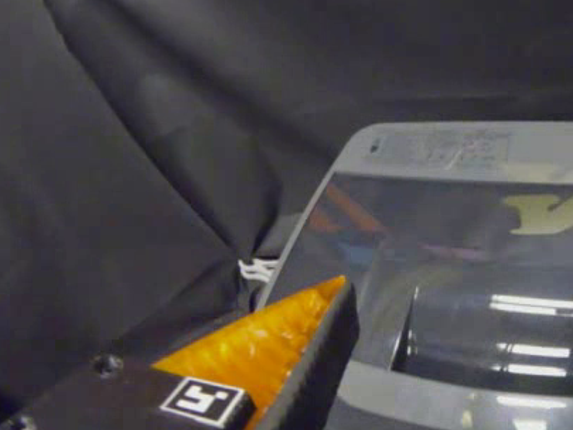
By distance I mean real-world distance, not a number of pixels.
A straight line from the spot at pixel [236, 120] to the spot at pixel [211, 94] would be 83mm long.
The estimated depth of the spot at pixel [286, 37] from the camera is 681mm.
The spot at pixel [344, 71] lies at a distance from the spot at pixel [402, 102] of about 111mm.
